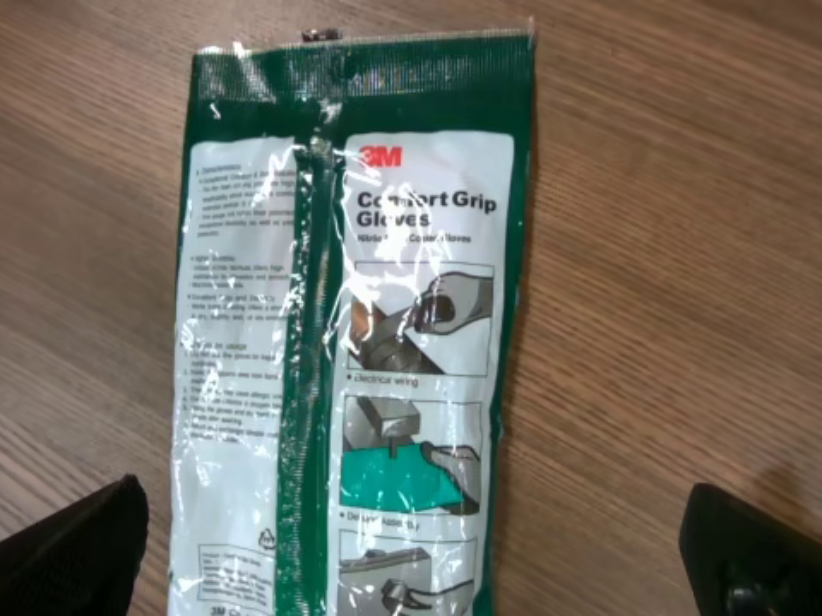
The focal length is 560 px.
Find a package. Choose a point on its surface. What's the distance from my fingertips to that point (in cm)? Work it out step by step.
Where the fingertips would meet: at (413, 510), depth ≈ 9.5 cm
Package: at (357, 142), depth ≈ 20.2 cm
Ahead = object depth − fingertip depth = 20.2 − 9.5 = 10.7 cm
Right of the fingertips ≈ -2.1 cm
Down from the fingertips ≈ -9.5 cm
Straight-line distance = √(ahead² + right² + down²) = √(10.7² + (-2.1)² + (-9.5)²) = 14.5 cm
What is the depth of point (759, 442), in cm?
19.1
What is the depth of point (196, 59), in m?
0.229
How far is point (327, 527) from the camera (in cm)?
19.5
